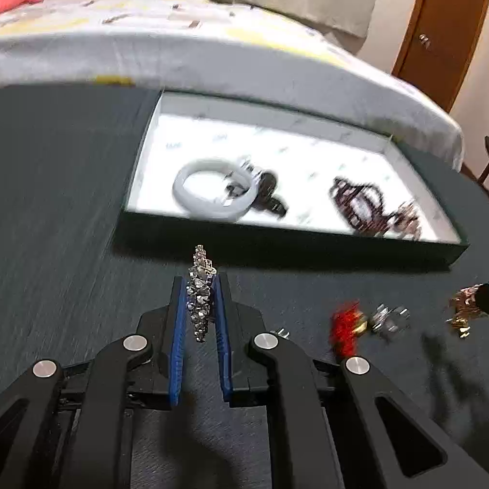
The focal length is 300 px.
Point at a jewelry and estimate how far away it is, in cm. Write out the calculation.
Position in the image: (195, 205)
Edge pixels: (173, 184), (257, 193)
Span in the image = sqrt((257 - 173)**2 + (193 - 184)**2) = 84 px
Physical span ~ 6.9 cm
Distance = focal length * physical span / span in the image = 300 * 6.9 / 84 = 24.6 cm
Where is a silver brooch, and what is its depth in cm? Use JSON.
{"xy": [201, 272], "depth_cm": 13.3}
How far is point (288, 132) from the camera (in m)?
0.36
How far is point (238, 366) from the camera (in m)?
0.07
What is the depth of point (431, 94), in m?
1.75
